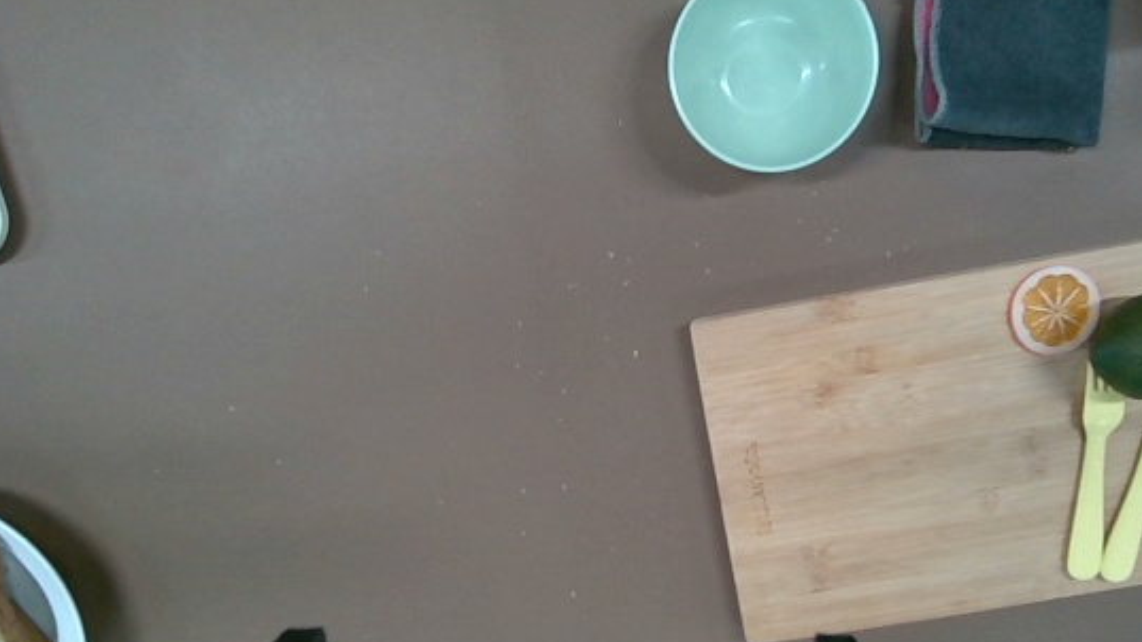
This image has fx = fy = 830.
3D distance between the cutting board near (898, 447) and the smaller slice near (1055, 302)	137 millimetres
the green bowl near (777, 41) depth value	503 millimetres
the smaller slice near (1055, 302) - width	57 millimetres
